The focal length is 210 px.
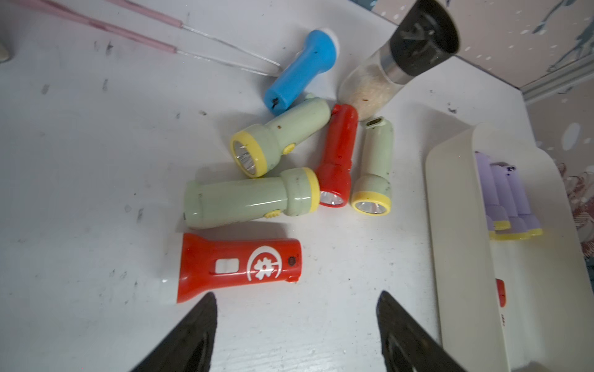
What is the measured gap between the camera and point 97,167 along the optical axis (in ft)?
0.578

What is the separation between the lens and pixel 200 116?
0.219 metres

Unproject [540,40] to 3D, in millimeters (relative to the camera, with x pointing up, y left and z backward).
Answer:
(305, -567, -479)

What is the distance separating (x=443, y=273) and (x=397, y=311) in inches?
10.55

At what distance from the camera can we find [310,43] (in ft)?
0.824

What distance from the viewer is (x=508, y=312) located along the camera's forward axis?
34.4 centimetres

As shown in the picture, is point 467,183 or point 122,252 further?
point 467,183

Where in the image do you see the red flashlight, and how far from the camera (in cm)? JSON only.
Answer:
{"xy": [337, 149], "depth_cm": 23.8}

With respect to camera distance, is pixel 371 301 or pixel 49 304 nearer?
pixel 49 304

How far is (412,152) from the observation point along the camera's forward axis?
13.40 inches

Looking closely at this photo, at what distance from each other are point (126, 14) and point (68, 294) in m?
0.244

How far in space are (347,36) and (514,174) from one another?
1.240ft

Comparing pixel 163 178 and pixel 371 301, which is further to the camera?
pixel 371 301

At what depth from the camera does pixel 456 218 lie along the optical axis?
0.275 meters

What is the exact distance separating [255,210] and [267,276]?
0.055 m

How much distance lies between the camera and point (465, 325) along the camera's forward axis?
0.814ft

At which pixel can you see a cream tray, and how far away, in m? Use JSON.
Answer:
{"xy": [457, 225], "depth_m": 0.273}

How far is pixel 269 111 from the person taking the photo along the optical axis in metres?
0.252

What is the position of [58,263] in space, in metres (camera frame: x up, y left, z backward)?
(-0.057, 0.177, -0.155)
